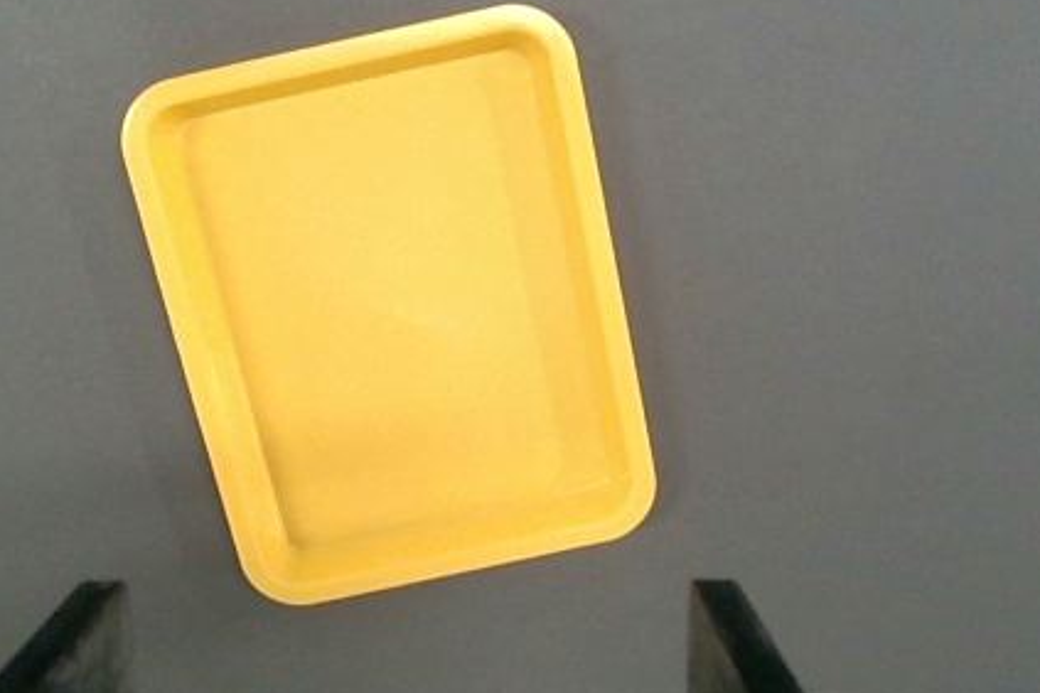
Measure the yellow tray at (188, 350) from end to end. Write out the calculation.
True span ≈ 33.6 cm
Edge pixels: (336, 43), (451, 577)
Span in the image = sqrt((451 - 336)^2 + (577 - 43)^2) = 546 px
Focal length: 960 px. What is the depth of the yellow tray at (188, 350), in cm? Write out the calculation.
Distance from the camera = focal length * true span / span in the image = 960 * 33.6 / 546 = 59.1 cm
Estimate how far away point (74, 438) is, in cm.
60.8
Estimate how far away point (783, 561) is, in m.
0.635
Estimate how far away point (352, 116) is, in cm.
57.1
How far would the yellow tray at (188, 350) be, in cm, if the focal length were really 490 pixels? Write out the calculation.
Distance from the camera = focal length * true span / span in the image = 490 * 33.6 / 546 = 30.2 cm
